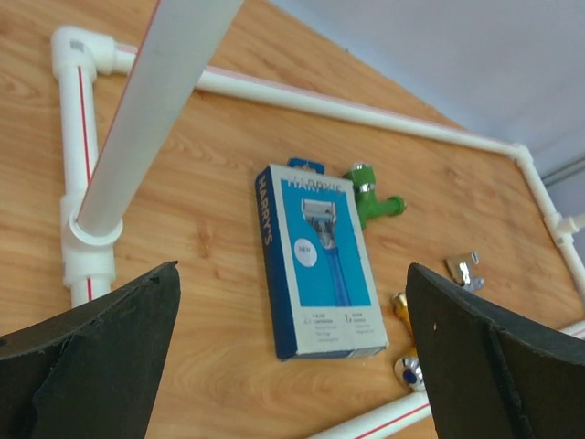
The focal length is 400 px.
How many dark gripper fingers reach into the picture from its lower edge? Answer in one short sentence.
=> Two dark gripper fingers reach into the picture.
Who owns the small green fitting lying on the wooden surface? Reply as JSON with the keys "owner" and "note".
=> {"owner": null, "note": "The photo can't show who owns it, so I can't tell."}
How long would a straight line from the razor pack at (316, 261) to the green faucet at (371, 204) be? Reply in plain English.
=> About 5.4 in.
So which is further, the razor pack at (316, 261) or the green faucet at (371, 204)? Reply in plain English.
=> That would be the green faucet.
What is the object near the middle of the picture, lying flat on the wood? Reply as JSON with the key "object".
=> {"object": "a boxed Harry's razor"}
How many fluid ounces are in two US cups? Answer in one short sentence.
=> Two US cups hold 16 US fluid ounces.
